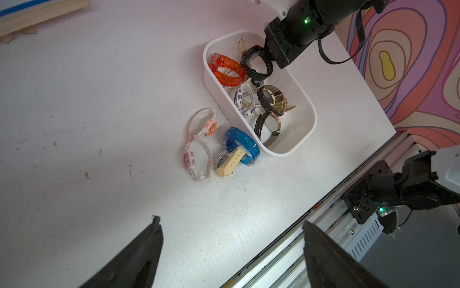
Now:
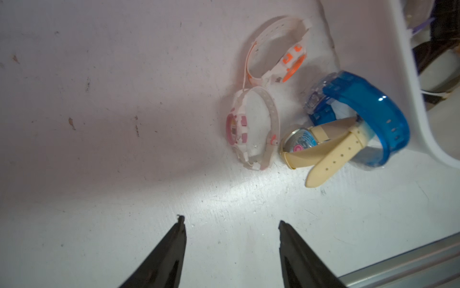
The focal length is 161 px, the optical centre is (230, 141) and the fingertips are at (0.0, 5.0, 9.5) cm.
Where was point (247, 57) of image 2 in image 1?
[190, 127]
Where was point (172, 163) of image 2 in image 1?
[153, 188]
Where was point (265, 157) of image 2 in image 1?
[207, 173]
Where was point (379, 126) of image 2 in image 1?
[247, 145]
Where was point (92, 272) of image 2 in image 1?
out of view
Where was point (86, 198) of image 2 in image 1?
[92, 224]
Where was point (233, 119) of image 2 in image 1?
[186, 155]
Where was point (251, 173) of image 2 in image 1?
[202, 185]
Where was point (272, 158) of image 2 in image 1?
[211, 172]
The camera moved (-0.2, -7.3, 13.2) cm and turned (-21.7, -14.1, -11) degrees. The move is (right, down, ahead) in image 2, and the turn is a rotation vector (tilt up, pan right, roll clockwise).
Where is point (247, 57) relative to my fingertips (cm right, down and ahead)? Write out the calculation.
Same point in image 1: (190, 127)
Lens distortion: small
With the camera's turn undone = (190, 127) rotated by (21.7, 14.1, 11) degrees = (238, 57)
Disparity in x = 238 - 247 = -9 px, too small to triangulate
Depth by eye ≈ 14.5 cm
Right of the camera ≈ 1.6 cm
Down from the camera ≈ -7.1 cm
From the fingertips = (right, down, depth) - fingertips = (1.6, -7.1, 14.5) - (0.0, 5.0, 9.5) = (1.6, -12.1, 5.0) cm
Between the fingers? no
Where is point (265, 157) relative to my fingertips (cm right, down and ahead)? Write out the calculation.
Same point in image 1: (207, 173)
Lens distortion: small
With the camera's turn undone = (207, 173) rotated by (21.7, 14.1, 11) degrees = (247, 110)
Disparity in y = 110 - 157 = -47 px
Pixels from centre = 110 - 141 = -31 px
Depth = (focal length · move down - pixels from centre · move ahead) / disparity = (161 · (-7.3) - (-31) · 13.2) / (-47) = (-1175.3 - (-409.2)) / (-47) = -766.1 / (-47) = 16.3 cm
Right of the camera = (x - centre x) · depth / focal length = (265 - 230) · 16.3 / 161 = 3.5 cm
Down from the camera = (y - centre y) · depth / focal length = (157 - 141) · 16.3 / 161 = 1.6 cm
From the fingertips = (right, down, depth) - fingertips = (3.5, 1.6, 16.3) - (0.0, 5.0, 9.5) = (3.5, -3.4, 6.8) cm
Between the fingers? no
